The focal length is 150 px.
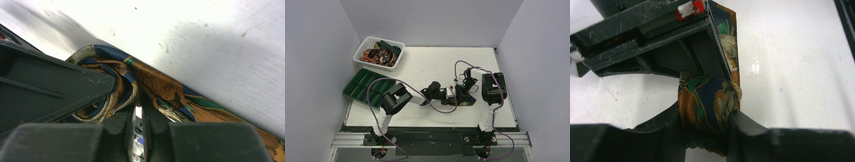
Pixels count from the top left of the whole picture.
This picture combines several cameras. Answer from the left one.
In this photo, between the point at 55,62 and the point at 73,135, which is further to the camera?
the point at 55,62

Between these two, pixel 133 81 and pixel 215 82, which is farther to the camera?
pixel 133 81

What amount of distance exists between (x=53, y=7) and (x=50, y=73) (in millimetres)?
51

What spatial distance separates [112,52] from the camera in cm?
10.9

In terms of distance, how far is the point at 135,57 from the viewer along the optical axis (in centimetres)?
10.4

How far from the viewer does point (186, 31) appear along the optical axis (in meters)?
0.060

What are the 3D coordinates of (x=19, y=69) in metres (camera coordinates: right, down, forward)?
(-0.088, -0.008, 0.104)

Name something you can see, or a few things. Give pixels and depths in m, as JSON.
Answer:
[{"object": "fabric", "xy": [158, 85], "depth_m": 0.105}]

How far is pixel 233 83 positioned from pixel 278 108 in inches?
0.87

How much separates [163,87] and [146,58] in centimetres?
2.4

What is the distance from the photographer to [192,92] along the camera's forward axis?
3.70 inches

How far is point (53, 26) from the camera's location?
0.475 feet

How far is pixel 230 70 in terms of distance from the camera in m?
0.064

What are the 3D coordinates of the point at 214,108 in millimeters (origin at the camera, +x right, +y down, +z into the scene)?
(46, 17, 91)

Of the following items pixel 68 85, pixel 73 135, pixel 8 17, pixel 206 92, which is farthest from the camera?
pixel 8 17

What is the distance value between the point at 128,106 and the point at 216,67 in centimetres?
7.0

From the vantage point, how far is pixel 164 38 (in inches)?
2.81

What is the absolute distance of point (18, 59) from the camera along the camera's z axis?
0.105 m
